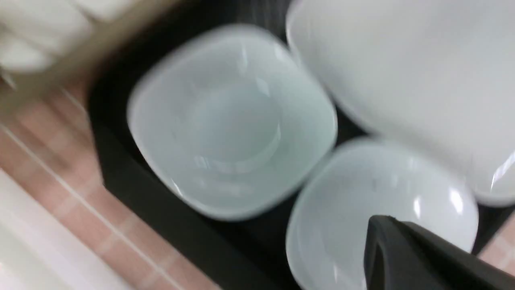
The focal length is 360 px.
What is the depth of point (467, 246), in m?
0.256
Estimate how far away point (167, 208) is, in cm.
23.0
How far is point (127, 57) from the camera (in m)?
0.257
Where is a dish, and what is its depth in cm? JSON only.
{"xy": [376, 179], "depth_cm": 27.3}
